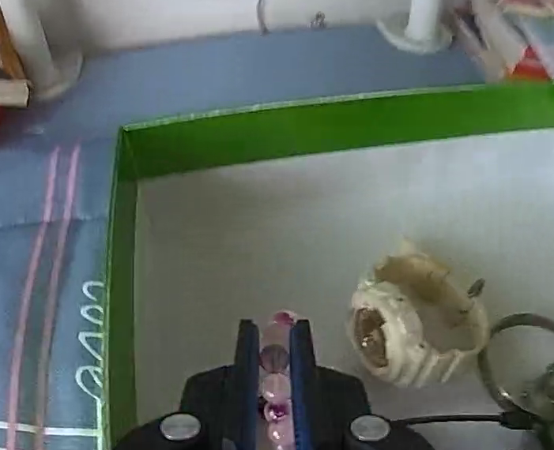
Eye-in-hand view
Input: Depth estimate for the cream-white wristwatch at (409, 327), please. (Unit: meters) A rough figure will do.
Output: 0.18 meters
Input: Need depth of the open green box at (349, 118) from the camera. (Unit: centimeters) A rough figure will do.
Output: 23 centimeters
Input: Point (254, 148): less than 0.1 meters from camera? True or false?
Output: False
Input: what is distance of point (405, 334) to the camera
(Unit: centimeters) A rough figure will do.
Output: 18 centimeters
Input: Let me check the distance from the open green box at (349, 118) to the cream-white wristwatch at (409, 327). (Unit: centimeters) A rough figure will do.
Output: 11 centimeters
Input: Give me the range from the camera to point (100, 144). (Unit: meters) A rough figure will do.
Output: 0.31 meters
